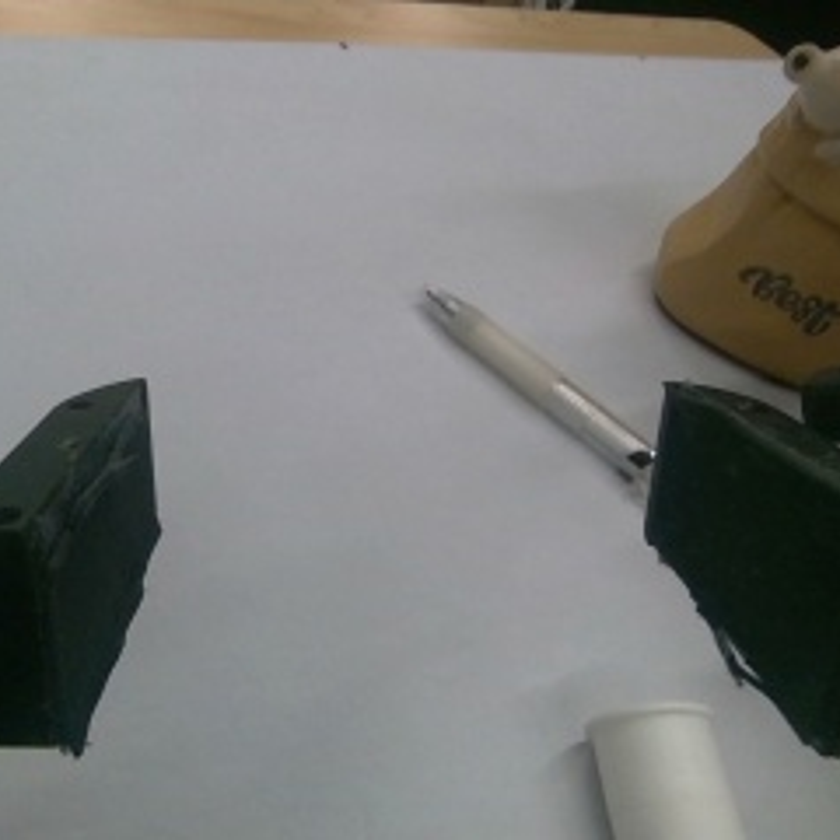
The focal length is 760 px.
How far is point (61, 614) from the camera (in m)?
0.071
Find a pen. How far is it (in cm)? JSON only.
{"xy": [509, 358], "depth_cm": 23.9}
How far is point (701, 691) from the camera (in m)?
0.186
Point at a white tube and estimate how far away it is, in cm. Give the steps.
Pixel: (666, 796)
Opposite edges: (607, 794), (718, 764)
Span in the image = sqrt((718 - 607)^2 + (794 - 764)^2) = 115 px
Actual span ≈ 2.2 cm
Distance = focal length * actual span / span in the image = 760 * 2.2 / 115 = 14.5 cm
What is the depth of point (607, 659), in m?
0.186
